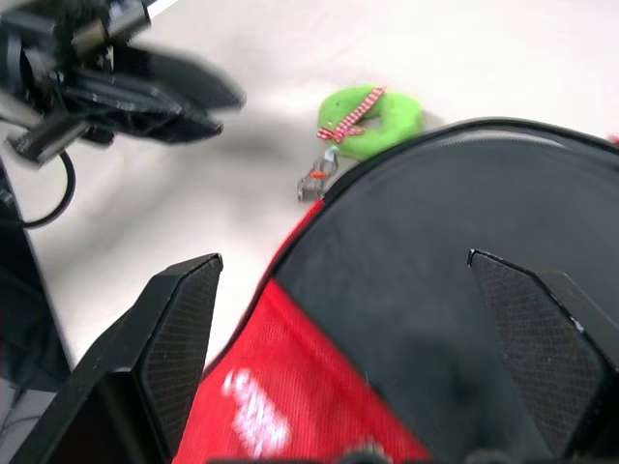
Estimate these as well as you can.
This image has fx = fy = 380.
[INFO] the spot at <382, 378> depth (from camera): 15.8cm
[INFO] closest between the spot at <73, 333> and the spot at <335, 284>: the spot at <335, 284>
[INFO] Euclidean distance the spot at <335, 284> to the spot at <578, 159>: 14.0cm
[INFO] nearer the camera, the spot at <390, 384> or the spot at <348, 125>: the spot at <390, 384>
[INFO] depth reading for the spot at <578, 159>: 19.2cm
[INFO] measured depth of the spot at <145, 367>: 6.1cm
